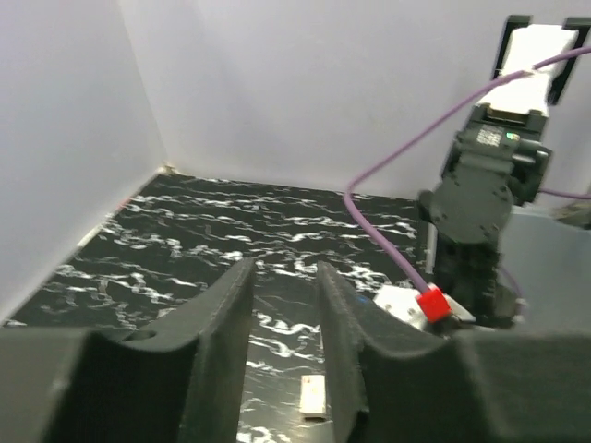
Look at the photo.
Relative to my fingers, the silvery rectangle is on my right.
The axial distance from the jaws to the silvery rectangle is 2.2 inches.
